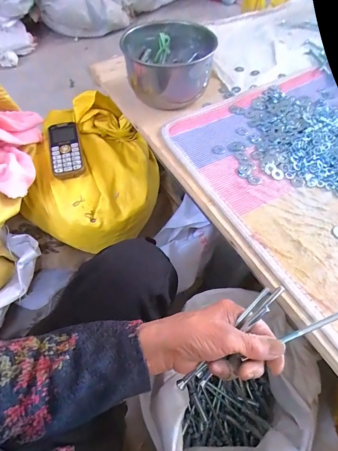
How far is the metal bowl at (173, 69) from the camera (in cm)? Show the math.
Opposite edges: (119, 44), (217, 44)
True span ≈ 19.7 cm
Apparent span = 217 − 119 = 98 px
Focal length ≈ 260 px
Depth = focal length × true span ÷ apparent span = 260 × 19.7 ÷ 98 = 52.3 cm
